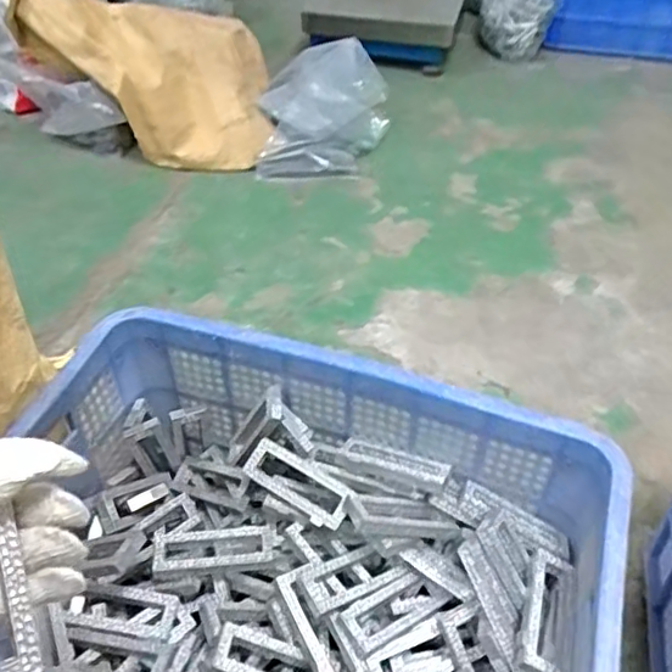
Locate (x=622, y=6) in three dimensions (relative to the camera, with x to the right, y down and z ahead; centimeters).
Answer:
(74.5, -85.6, 178.1)

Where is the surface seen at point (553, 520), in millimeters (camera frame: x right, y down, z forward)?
(215, 183, 679)

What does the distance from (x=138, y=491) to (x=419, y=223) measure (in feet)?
2.662

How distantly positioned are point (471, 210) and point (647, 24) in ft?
2.939

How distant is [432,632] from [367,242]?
77.1 centimetres

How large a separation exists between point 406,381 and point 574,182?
0.955 meters

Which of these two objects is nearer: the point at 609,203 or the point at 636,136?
the point at 609,203

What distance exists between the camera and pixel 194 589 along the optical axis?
654 millimetres

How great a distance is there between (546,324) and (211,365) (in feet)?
2.108

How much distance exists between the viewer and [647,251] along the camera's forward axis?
1.259m

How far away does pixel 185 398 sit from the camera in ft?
2.532

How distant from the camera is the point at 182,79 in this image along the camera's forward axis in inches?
54.89

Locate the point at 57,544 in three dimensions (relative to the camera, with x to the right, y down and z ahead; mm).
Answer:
(-141, 106, 348)

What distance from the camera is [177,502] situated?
2.331 feet

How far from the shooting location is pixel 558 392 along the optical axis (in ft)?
3.301

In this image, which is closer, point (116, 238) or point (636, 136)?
point (116, 238)

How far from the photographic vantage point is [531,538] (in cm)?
65.4

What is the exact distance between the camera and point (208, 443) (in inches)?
31.75

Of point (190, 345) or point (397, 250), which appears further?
point (397, 250)

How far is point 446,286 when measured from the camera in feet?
3.874

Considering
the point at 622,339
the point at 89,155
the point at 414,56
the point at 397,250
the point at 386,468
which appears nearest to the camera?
the point at 386,468

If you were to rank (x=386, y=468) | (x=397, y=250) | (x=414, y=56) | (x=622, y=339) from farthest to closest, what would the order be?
(x=414, y=56)
(x=397, y=250)
(x=622, y=339)
(x=386, y=468)

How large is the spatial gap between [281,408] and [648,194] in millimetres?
1044
